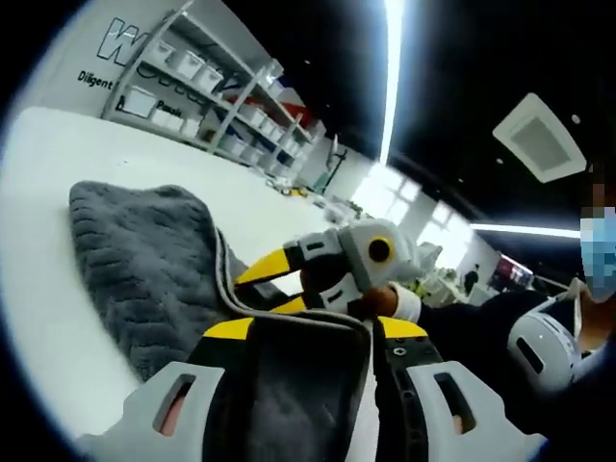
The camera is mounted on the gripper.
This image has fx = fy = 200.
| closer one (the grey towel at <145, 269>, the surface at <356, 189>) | grey towel at <145, 269> |
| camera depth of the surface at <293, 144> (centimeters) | 406.9 |
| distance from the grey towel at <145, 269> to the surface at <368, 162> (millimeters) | 6183 |
